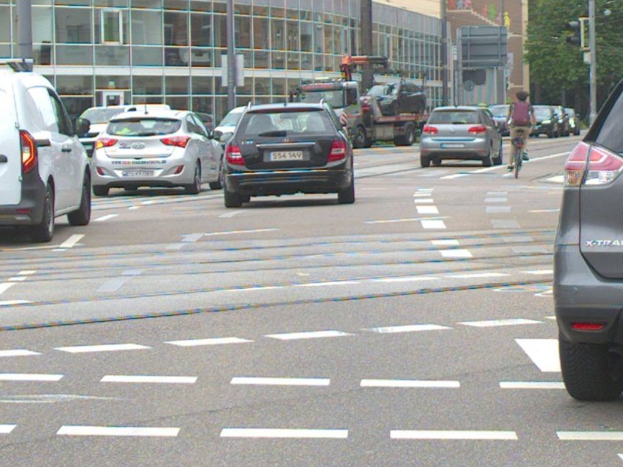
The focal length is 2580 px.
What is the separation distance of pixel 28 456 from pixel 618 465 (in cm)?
239

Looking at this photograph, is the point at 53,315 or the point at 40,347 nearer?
the point at 40,347

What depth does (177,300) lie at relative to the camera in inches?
694

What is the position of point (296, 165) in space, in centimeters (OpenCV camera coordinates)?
(-20, -87, 3356)

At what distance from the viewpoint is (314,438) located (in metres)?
11.1

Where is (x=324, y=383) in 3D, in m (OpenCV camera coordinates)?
(0.07, 0.76, 13.08)

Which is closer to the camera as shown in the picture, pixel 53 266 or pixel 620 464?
pixel 620 464

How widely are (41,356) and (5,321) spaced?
1.71 meters

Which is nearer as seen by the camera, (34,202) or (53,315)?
(53,315)

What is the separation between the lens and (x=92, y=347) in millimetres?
14599

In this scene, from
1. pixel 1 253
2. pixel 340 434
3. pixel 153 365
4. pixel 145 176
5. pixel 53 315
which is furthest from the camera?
pixel 145 176

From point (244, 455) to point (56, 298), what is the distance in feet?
24.7

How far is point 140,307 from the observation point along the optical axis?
1683 cm

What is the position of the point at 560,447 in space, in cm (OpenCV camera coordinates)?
(105, 90, 1091)

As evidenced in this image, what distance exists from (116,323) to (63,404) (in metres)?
3.85

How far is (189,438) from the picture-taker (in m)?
11.1

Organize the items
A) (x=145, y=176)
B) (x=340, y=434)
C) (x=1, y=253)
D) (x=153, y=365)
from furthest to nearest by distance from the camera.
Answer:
(x=145, y=176) > (x=1, y=253) > (x=153, y=365) > (x=340, y=434)

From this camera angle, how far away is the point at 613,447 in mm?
10954

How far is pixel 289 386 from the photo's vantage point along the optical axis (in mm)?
12914

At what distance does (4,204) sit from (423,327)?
10.1 metres

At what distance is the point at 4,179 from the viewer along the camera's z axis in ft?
82.5

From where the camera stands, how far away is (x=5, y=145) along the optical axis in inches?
989

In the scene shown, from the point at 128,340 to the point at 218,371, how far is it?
154 cm
